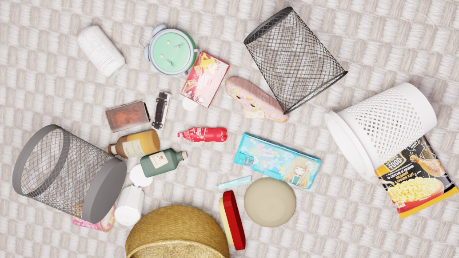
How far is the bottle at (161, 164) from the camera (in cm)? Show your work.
Edges: (142, 168), (186, 154)
Actual span ≈ 13.6 cm
Apparent span = √((186 - 142)² + (168 - 154)²) = 46 px
Focal length ≈ 410 px
Depth = focal length · actual span / apparent span = 410 · 13.6 / 46 = 121.2 cm
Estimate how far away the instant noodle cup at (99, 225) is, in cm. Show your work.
Edges: (71, 220), (115, 209)
Actual span ≈ 13.7 cm
Apparent span = √((115 - 71)² + (220 - 209)²) = 45 px
Depth = focal length · actual span / apparent span = 410 · 13.7 / 45 = 124.8 cm
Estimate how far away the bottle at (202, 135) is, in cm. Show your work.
Edges: (177, 134), (227, 134)
Actual span ≈ 14.2 cm
Apparent span = 227 - 177 = 50 px
Depth = focal length · actual span / apparent span = 410 · 14.2 / 50 = 116.4 cm
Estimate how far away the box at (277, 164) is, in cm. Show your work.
Edges: (238, 147), (316, 175)
Actual span ≈ 23.0 cm
Apparent span = √((316 - 238)² + (175 - 147)²) = 83 px
Depth = focal length · actual span / apparent span = 410 · 23.0 / 83 = 113.6 cm
